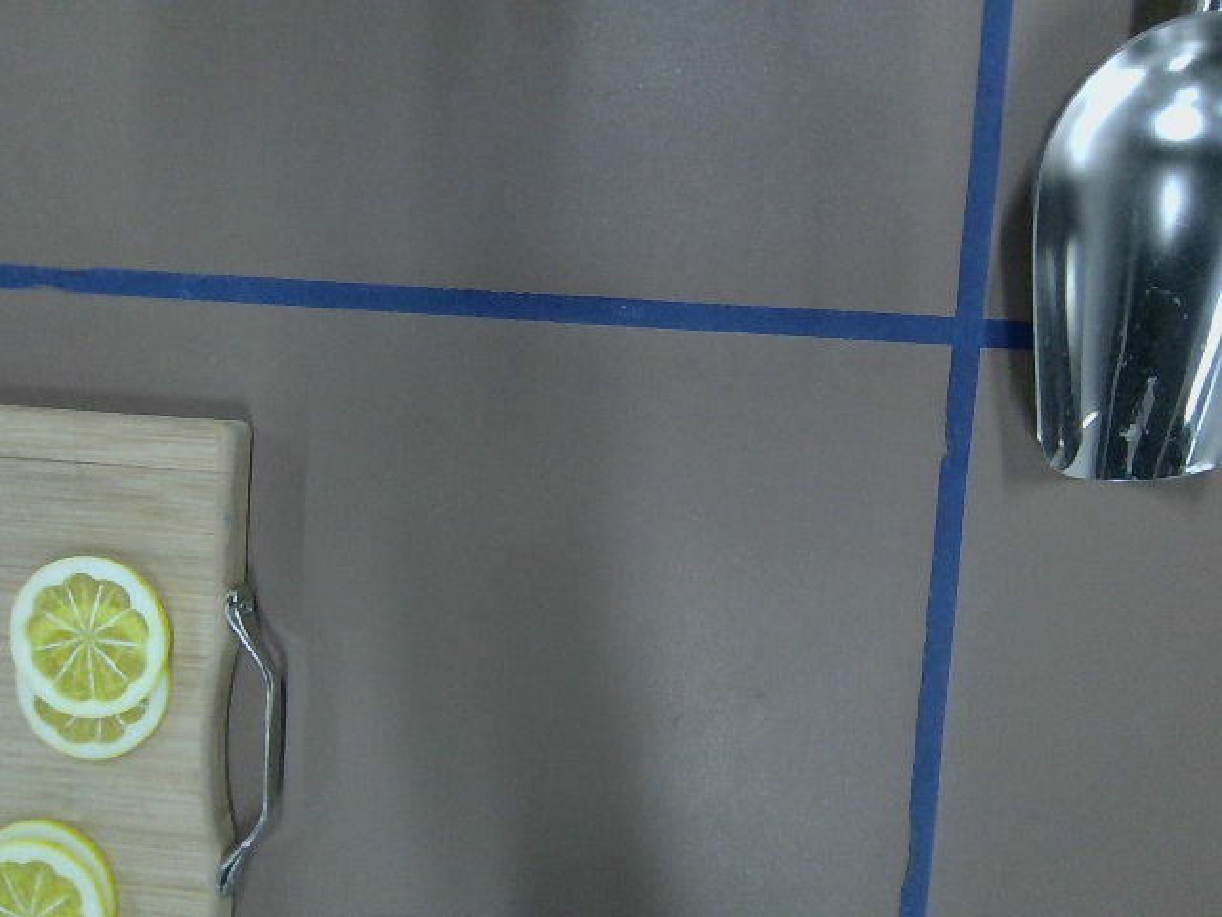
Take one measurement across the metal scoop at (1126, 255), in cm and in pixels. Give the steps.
Physical span ≈ 14.3 cm
Endpoints: (1126, 42), (1126, 480)
Apparent span = 480 − 42 = 438 px
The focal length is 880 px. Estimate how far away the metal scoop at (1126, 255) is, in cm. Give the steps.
Distance from the camera = focal length × physical span / apparent span = 880 × 14.3 / 438 = 28.7 cm
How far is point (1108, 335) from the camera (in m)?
0.299
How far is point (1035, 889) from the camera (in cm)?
32.9
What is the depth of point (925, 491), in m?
0.322
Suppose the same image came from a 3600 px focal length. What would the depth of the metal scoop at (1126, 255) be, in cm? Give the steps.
Distance from the camera = focal length × physical span / apparent span = 3600 × 14.3 / 438 = 117.5 cm
